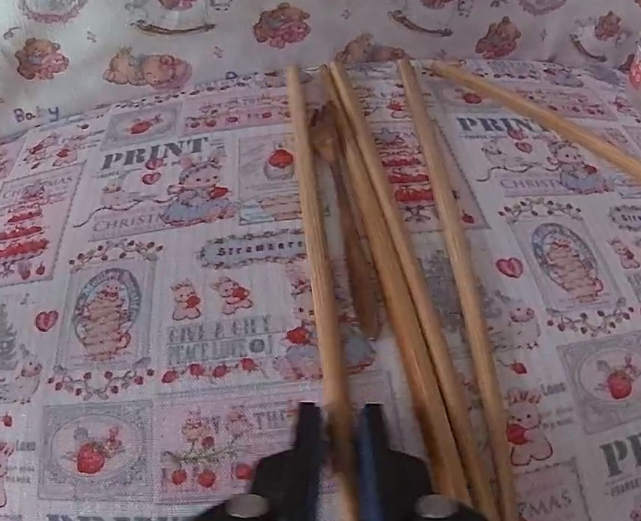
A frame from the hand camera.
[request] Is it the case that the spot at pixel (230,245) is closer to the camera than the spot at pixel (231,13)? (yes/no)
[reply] yes
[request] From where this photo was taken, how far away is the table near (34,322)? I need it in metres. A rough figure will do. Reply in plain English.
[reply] The estimated depth of the table near (34,322) from the camera is 0.15 meters.
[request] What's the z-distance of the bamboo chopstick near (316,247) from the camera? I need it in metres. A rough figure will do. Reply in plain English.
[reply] The bamboo chopstick near (316,247) appears at a camera distance of 0.16 meters.
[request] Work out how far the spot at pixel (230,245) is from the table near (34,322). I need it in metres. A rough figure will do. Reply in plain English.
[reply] Between the spot at pixel (230,245) and the table near (34,322), the distance is 0.08 meters.
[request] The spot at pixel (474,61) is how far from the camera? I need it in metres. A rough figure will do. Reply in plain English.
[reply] Measured from the camera, the spot at pixel (474,61) is 0.25 meters away.
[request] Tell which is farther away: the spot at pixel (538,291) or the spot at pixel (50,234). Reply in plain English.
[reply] In terms of distance to the camera, between the spot at pixel (538,291) and the spot at pixel (50,234) the larger belongs to the spot at pixel (50,234).
